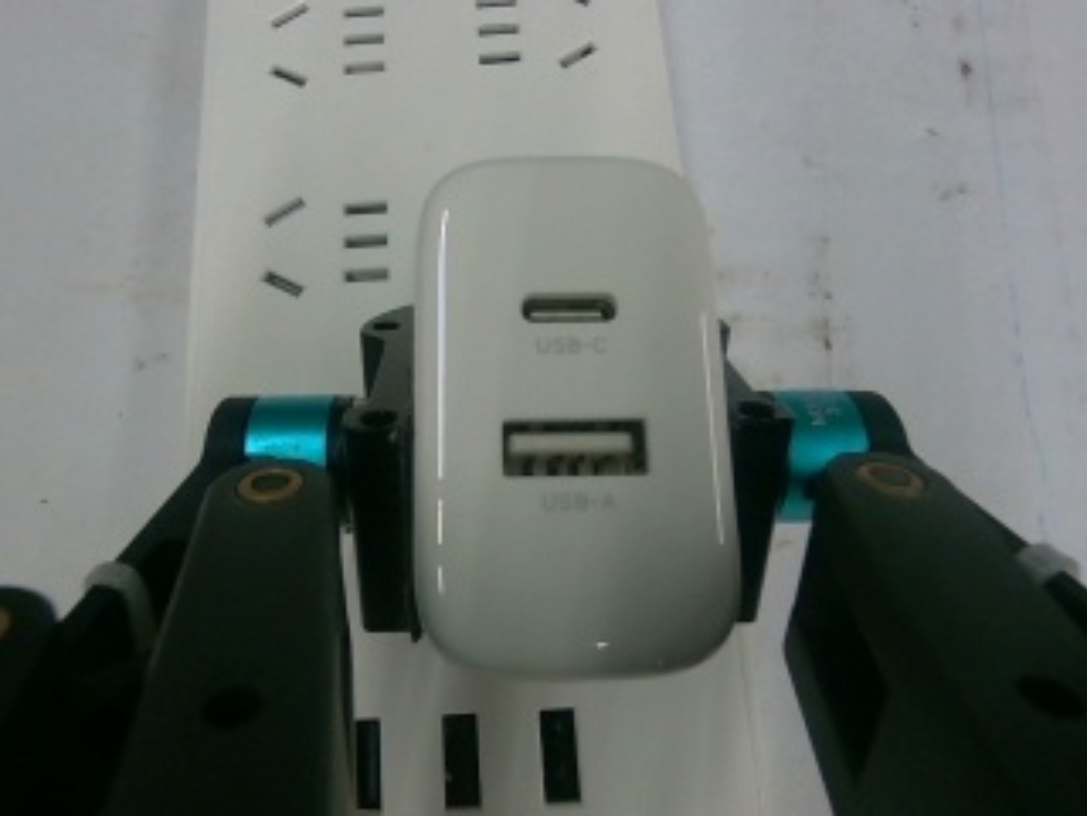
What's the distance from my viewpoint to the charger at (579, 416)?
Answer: 8 centimeters.
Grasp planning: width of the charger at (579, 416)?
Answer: 3 centimeters.
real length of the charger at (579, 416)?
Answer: 6 centimeters.
